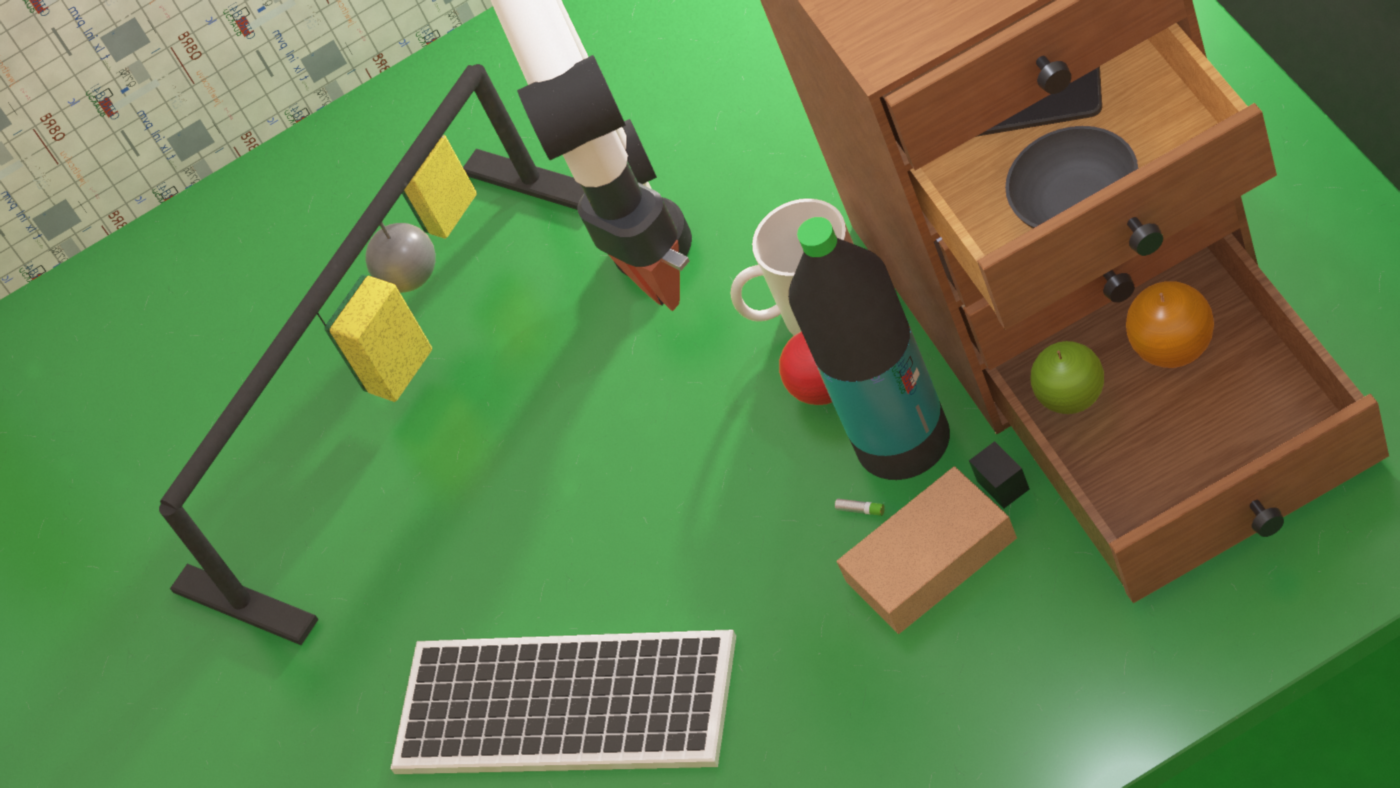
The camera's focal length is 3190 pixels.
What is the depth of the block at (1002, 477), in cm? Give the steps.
True size ≈ 5.2 cm
Opposite edges: (978, 453), (1020, 496)
Size in pixels = √((1020 − 978)² + (496 − 453)²) = 60 px
Depth = focal length × true size / size in pixels = 3190 × 5.2 / 60 = 276.5 cm
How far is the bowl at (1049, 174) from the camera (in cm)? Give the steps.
True size ≈ 10.4 cm
Opposite edges: (1007, 199), (1118, 136)
Size in pixels = √((1118 − 1007)² + (199 − 136)²) = 128 px
Depth = focal length × true size / size in pixels = 3190 × 10.4 / 128 = 259.2 cm
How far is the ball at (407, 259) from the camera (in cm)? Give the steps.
True size ≈ 6.6 cm
Opposite edges: (371, 238), (431, 273)
Size in pixels = √((431 − 371)² + (273 − 238)²) = 69 px
Depth = focal length × true size / size in pixels = 3190 × 6.6 / 69 = 305.1 cm
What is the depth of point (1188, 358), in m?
2.791
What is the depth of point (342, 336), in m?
2.959
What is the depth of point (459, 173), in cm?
307.5
